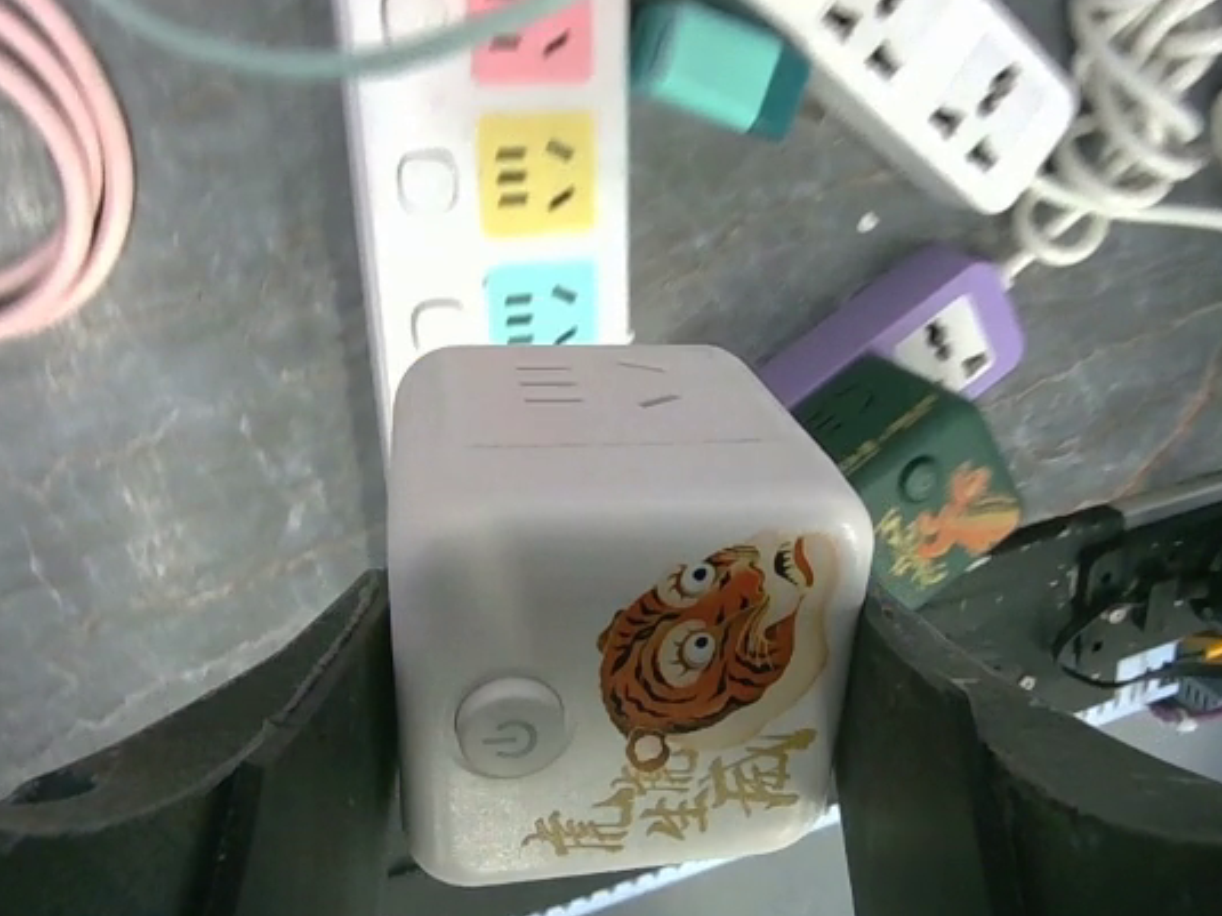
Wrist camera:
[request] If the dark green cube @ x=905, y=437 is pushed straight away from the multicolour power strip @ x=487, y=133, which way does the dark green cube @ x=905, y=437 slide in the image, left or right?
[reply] Right.
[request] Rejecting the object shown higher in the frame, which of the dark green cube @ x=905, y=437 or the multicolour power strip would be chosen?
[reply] The dark green cube.
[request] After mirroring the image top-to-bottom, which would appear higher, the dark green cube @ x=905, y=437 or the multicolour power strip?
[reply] The dark green cube.
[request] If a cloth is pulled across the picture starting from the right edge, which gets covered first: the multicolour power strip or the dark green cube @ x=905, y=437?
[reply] The dark green cube.
